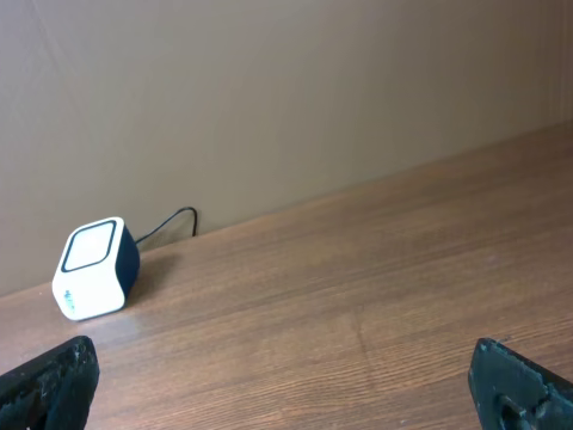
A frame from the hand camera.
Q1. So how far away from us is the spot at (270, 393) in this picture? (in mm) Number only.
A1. 318

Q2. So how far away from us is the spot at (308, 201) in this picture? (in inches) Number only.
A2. 25.2

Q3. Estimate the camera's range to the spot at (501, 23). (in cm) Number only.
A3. 55.3

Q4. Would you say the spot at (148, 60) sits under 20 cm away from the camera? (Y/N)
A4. N

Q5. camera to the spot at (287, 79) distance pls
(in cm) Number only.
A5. 56.0

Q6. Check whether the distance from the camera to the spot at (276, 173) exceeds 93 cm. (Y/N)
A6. N

